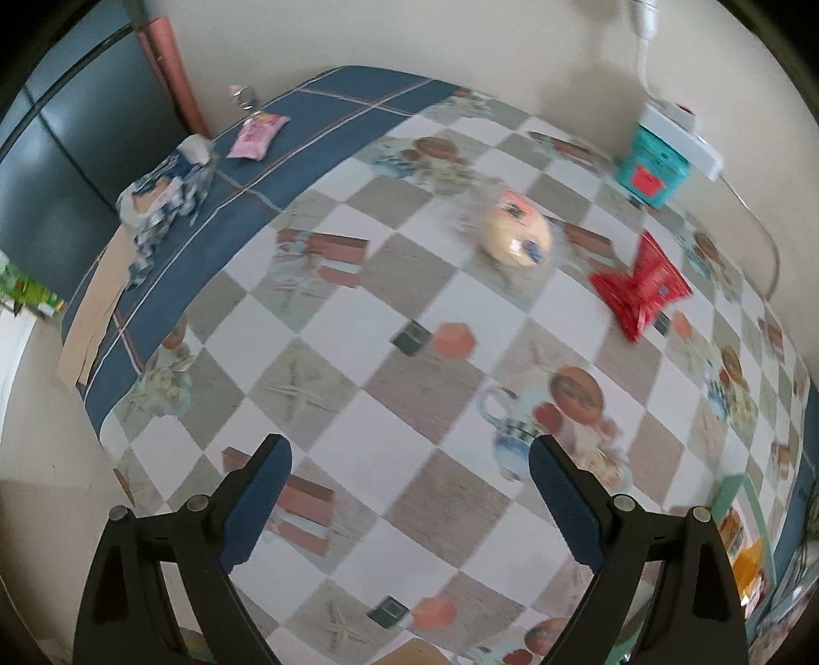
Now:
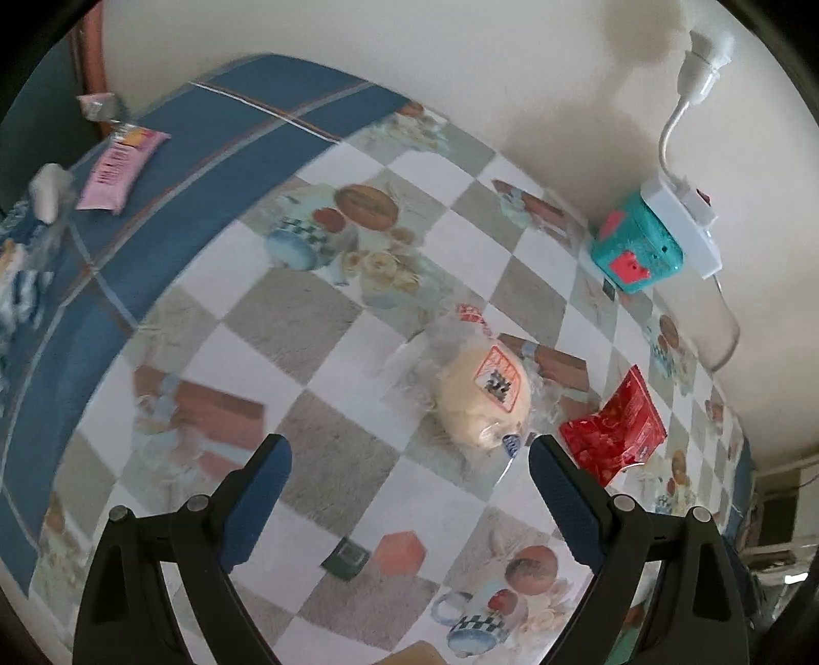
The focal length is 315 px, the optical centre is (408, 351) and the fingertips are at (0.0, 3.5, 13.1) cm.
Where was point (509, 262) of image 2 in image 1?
[540, 176]
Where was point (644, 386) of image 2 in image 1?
[659, 248]
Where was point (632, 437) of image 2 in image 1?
[650, 276]
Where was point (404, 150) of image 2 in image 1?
[460, 117]
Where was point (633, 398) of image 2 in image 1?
[647, 252]
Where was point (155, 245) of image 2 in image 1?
[293, 172]
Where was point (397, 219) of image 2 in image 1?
[456, 153]
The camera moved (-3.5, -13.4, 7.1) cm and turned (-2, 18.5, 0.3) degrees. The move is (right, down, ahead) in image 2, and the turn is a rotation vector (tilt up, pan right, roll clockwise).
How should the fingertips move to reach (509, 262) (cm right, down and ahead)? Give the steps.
In image 1: (540, 176)
Lens distortion: too large to triangulate
Estimated depth ~ 24.4 cm
Right of the camera ~ 8.4 cm
Down from the camera ~ -7.4 cm
Offset = (right, down, depth) - fingertips = (8.4, -7.4, 24.4) - (0.0, 3.5, 13.1) = (8.4, -10.9, 11.3) cm
Is that point where the fingertips would close? no
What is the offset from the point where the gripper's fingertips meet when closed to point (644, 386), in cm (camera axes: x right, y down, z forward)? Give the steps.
In image 1: (659, 248)
Lens distortion: too large to triangulate
Estimated depth ~ 19.6 cm
Right of the camera ~ 18.7 cm
Down from the camera ~ 2.8 cm
Offset = (right, down, depth) - fingertips = (18.7, 2.8, 19.6) - (0.0, 3.5, 13.1) = (18.7, -0.7, 6.5) cm
Is that point where the fingertips would close? no
